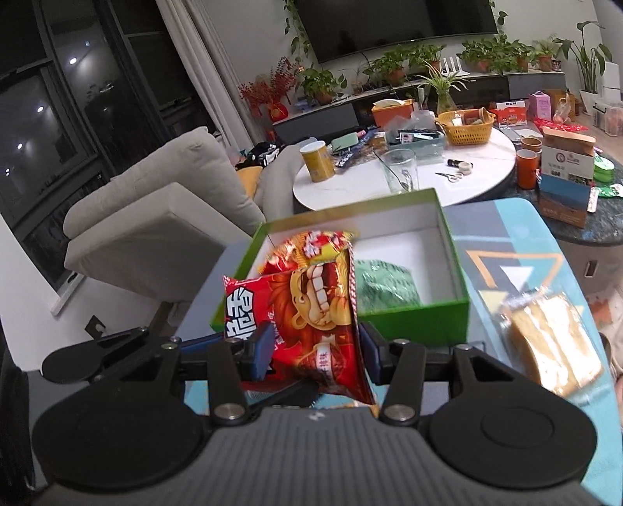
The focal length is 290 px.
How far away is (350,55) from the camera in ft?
6.39

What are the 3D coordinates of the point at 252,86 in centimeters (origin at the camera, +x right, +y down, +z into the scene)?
(-53.5, -147.1, 211.7)

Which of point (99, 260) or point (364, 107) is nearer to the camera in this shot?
point (99, 260)

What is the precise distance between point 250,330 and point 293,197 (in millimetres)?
837

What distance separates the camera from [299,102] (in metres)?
2.19

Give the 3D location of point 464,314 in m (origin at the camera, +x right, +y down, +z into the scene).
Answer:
(0.133, 0.049, 0.230)

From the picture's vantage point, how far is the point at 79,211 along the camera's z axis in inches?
24.26

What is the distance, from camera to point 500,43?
1504 millimetres

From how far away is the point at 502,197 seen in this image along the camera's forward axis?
0.64 metres

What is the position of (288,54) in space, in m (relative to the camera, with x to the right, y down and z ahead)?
(-0.221, -1.707, 1.975)

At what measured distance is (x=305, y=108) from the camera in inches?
87.11

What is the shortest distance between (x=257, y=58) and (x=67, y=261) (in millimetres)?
2225

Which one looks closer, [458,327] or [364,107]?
[458,327]

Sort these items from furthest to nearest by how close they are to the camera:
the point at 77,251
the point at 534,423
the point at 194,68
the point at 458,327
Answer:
the point at 194,68
the point at 77,251
the point at 458,327
the point at 534,423

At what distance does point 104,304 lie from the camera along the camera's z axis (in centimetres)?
102.3

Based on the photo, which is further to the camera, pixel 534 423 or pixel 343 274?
pixel 343 274

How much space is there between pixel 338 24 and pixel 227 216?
2.11 m

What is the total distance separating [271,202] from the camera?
0.85 metres

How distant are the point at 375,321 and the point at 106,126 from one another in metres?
1.81

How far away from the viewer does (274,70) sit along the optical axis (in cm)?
207.3

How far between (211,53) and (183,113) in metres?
0.62

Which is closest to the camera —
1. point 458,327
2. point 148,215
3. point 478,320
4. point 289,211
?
point 458,327

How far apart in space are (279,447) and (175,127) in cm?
226.9
